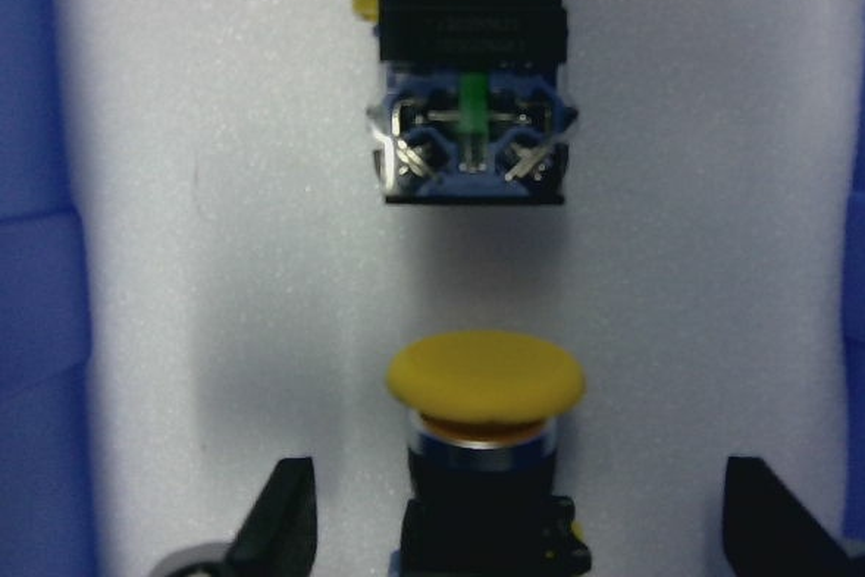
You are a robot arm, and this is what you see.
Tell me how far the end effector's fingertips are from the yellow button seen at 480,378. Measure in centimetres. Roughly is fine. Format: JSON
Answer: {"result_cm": 4}
